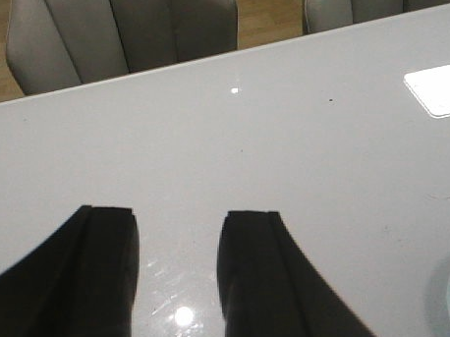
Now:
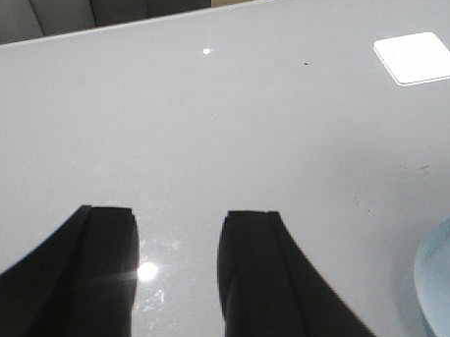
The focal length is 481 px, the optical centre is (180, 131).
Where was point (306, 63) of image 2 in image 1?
[331, 99]
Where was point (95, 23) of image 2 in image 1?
[129, 69]
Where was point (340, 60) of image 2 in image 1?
[365, 95]
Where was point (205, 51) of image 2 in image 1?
[233, 90]
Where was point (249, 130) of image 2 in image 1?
[278, 165]
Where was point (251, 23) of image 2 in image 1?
[276, 63]
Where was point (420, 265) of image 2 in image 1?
out of view
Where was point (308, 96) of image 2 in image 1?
[335, 131]
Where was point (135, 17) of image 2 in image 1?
[165, 61]
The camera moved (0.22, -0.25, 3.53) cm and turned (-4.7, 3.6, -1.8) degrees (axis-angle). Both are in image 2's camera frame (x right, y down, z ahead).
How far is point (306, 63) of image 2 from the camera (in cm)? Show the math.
In image 1: (331, 99)
Lens distortion: small
With the camera's turn undone = (331, 99) rotated by (4.7, -3.6, 1.8) degrees = (301, 64)
Parallax in x = 301 - 306 = -5 px, too small to triangulate
Estimated depth ≈ 69.3 cm
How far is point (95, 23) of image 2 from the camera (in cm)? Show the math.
In image 1: (129, 69)
Lens distortion: small
With the camera's turn undone = (129, 69) rotated by (4.7, -3.6, 1.8) degrees = (100, 26)
Parallax in x = 100 - 95 = 5 px, too small to triangulate
Estimated depth ≈ 108.9 cm
